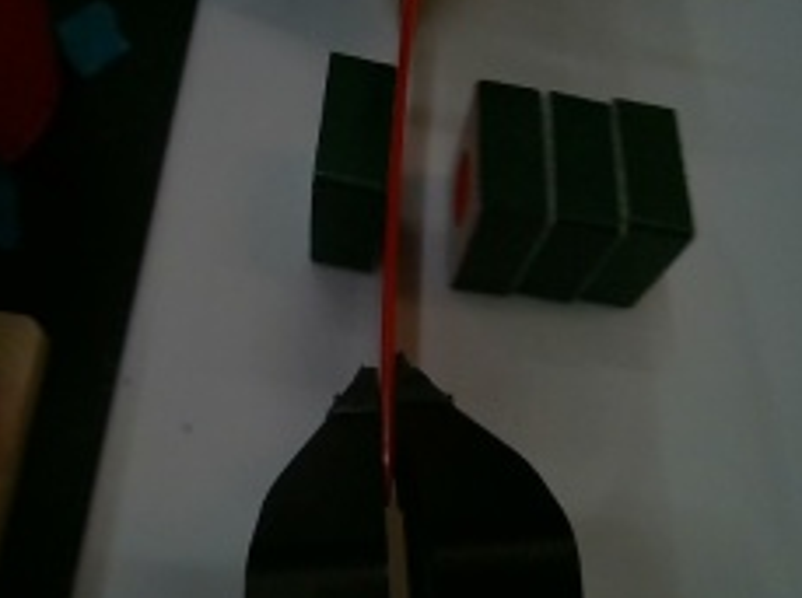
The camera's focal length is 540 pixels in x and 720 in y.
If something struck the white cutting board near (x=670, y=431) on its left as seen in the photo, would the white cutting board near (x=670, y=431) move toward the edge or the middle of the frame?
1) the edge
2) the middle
1) the edge
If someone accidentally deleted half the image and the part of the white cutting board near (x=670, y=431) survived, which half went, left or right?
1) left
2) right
1) left
